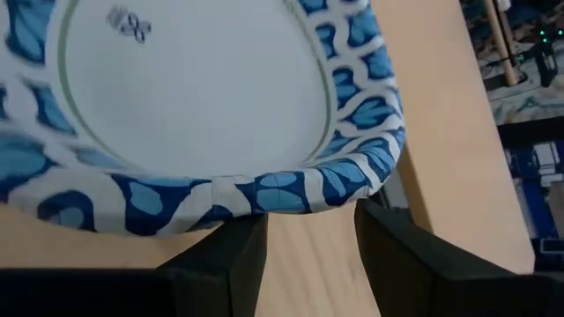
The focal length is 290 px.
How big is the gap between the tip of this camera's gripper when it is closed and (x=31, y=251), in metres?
0.16

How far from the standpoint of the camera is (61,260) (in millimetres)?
163

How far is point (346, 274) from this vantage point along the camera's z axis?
332 millimetres

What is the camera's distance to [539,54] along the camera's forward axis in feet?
6.96

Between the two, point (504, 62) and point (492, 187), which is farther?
point (504, 62)

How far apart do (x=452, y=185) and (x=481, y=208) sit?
0.17 m

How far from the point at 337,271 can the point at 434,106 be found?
398 millimetres

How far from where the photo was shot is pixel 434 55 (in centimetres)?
61.4

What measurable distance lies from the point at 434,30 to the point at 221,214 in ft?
2.46

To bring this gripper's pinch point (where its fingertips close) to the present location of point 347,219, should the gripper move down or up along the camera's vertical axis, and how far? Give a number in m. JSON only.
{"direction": "down", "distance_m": 0.056}

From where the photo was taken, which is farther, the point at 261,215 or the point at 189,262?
the point at 261,215

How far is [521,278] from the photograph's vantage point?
0.129 feet

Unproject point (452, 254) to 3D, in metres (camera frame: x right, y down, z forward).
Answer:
(0.038, 0.021, 0.063)

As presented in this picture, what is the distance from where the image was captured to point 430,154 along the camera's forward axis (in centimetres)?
49.0

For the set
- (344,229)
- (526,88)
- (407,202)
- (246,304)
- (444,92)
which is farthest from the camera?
(526,88)

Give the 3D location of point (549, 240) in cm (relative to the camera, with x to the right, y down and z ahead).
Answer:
(238.5, 72.5, 252.5)

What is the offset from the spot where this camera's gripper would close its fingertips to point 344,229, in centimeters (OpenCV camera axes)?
(6.4, 6.6, 23.6)

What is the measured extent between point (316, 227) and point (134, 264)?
0.609ft

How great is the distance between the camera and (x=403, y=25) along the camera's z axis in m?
0.52

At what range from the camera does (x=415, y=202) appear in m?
0.43

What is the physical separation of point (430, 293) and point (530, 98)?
339.7cm

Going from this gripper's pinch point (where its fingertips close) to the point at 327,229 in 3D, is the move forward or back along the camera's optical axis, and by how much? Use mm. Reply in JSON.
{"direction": "forward", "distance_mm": 217}

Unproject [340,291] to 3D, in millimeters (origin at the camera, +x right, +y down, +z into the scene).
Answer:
(65, 148, 319)

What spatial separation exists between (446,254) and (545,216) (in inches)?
141.86

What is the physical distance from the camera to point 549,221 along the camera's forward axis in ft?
8.69

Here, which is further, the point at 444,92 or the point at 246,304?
the point at 444,92

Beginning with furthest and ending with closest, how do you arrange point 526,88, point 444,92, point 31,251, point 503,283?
point 526,88
point 444,92
point 31,251
point 503,283
